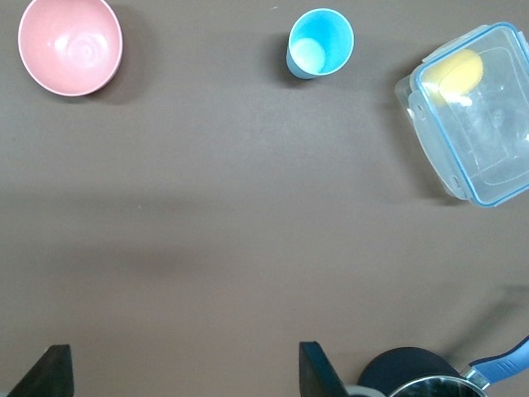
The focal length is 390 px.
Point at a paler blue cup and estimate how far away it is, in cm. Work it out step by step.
Location: (322, 35)
Edges: (319, 9), (319, 75)
Size in pixels = 75 - 9 = 66 px
Real size ≈ 8.8 cm
Distance from the camera = focal length × real size / size in pixels = 390 × 8.8 / 66 = 52.0 cm
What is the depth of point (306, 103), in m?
0.540
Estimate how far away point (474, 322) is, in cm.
58.1
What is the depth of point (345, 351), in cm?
59.4
